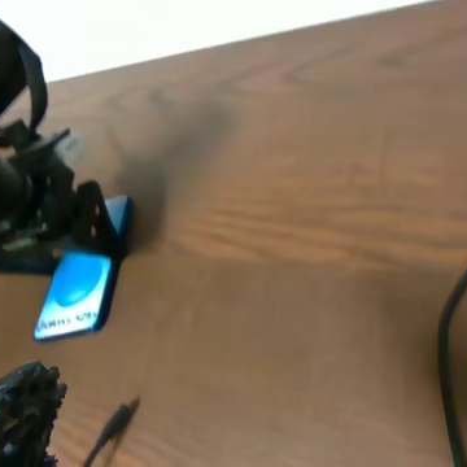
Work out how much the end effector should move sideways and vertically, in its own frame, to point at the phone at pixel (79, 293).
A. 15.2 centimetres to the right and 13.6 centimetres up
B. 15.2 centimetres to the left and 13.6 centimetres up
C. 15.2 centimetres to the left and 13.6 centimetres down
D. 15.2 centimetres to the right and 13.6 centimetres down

C.

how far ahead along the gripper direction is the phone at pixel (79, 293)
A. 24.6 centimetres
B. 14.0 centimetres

A.

